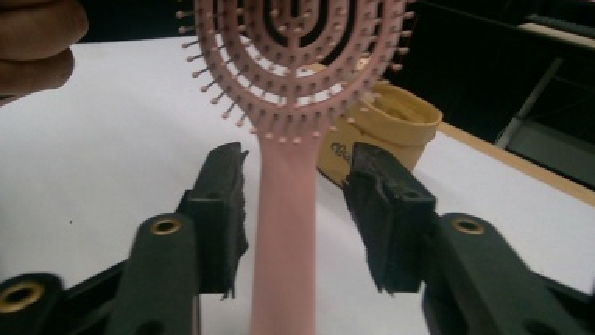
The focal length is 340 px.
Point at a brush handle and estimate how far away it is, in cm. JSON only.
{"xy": [284, 276], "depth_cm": 12.4}
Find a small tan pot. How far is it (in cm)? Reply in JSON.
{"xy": [387, 119], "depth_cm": 23.8}
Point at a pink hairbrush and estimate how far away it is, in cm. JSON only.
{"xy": [270, 27], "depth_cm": 11.6}
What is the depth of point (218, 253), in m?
0.07
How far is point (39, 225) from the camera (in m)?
0.20
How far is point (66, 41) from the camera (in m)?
0.14
